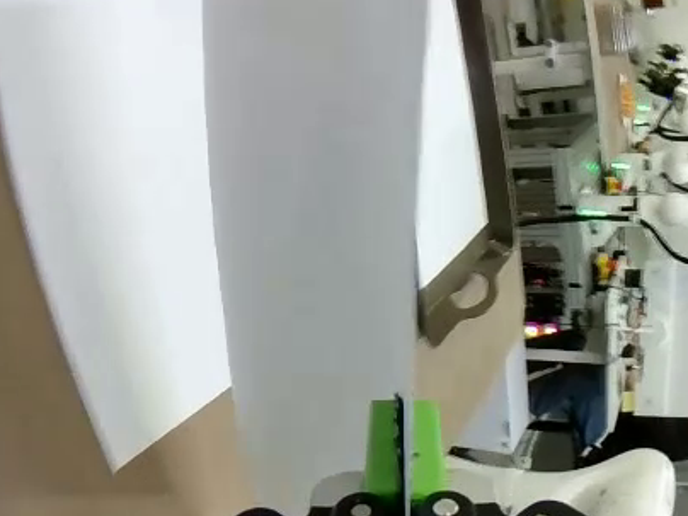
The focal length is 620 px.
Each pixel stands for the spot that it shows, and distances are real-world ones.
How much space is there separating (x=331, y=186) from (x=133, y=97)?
7.36 inches

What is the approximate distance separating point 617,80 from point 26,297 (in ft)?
7.843

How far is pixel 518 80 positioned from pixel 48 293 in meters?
4.204

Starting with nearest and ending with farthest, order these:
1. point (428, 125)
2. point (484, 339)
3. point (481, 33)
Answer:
1. point (428, 125)
2. point (481, 33)
3. point (484, 339)

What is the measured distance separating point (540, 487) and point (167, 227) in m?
0.676

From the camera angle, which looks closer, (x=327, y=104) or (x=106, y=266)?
(x=327, y=104)

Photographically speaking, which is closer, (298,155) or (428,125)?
(298,155)

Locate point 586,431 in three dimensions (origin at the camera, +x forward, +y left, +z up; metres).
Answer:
(2.649, -1.125, -0.819)

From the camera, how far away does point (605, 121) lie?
1906mm

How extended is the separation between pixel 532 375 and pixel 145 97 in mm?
2674

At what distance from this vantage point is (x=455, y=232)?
0.660 m

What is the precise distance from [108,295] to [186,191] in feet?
0.257

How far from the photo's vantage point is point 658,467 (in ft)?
2.479

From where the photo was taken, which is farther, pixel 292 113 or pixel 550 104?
pixel 550 104

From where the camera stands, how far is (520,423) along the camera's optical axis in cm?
241.2

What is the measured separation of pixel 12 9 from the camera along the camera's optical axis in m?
0.239

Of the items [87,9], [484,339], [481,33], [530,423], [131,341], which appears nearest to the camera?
[87,9]

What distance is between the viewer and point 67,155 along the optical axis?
0.897 ft

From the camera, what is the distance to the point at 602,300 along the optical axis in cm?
234.9

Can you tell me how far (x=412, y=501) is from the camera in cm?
10.6

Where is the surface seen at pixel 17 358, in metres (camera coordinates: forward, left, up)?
(0.252, 0.149, -0.046)

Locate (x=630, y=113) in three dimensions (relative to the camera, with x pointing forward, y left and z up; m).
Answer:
(2.442, -1.252, 0.630)

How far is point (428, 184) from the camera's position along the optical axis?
1.981ft
